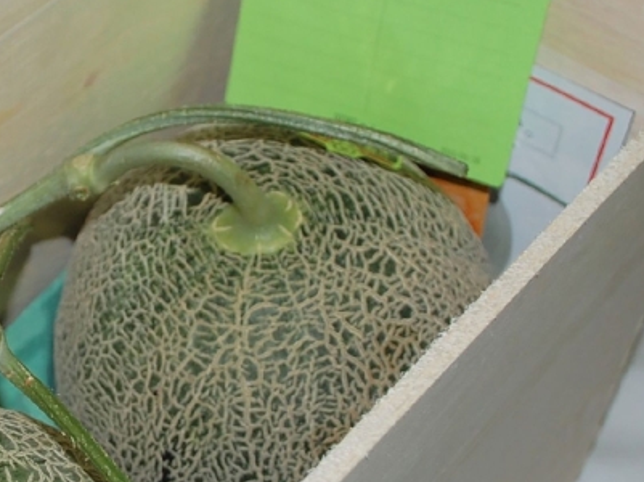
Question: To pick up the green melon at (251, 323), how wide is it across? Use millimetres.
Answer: Looks like 133 millimetres.

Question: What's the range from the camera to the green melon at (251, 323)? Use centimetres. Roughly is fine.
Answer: The depth is 68 centimetres.

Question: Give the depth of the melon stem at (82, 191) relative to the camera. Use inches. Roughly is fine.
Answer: 27 inches, roughly.

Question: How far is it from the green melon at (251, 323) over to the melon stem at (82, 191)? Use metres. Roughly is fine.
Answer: Around 0.07 metres.

